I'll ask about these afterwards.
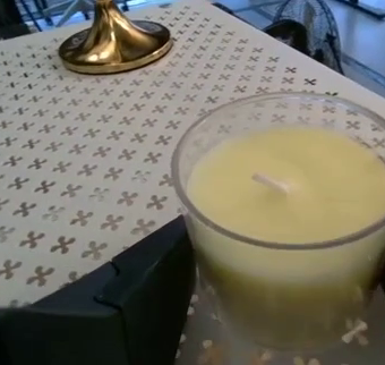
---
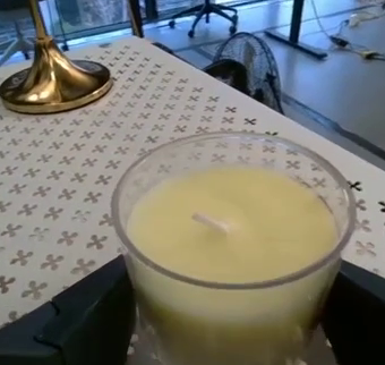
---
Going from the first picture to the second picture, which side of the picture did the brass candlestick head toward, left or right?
left

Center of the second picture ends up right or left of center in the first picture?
right

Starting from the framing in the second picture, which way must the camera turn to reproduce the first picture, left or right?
left

